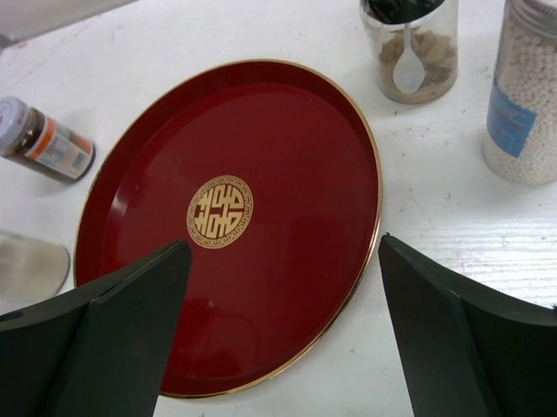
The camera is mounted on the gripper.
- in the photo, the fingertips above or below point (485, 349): Above
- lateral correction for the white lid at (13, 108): Left by 27.6 cm
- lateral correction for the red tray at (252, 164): Left by 3.4 cm
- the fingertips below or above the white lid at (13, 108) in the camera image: Below
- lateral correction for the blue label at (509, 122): Right by 12.3 cm
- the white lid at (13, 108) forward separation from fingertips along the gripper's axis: 22.1 cm
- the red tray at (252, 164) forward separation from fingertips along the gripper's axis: 16.0 cm
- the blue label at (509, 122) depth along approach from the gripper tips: 7.7 cm
